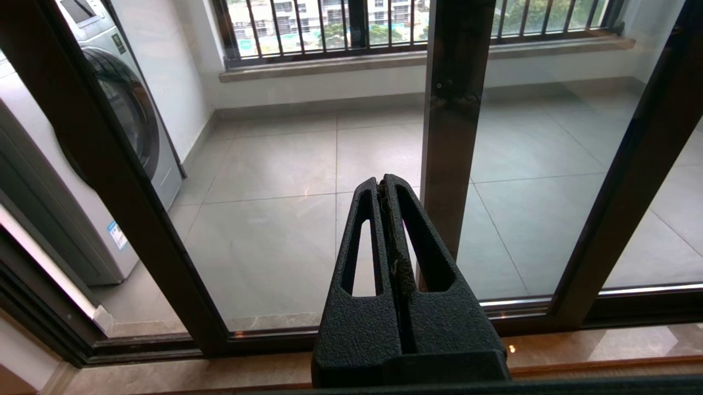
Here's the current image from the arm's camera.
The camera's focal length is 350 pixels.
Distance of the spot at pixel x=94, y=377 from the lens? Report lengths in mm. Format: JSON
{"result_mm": 971}
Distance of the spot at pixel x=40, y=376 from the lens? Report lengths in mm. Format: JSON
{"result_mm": 888}
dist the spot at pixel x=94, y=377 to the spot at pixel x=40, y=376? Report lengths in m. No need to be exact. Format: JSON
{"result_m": 0.12}
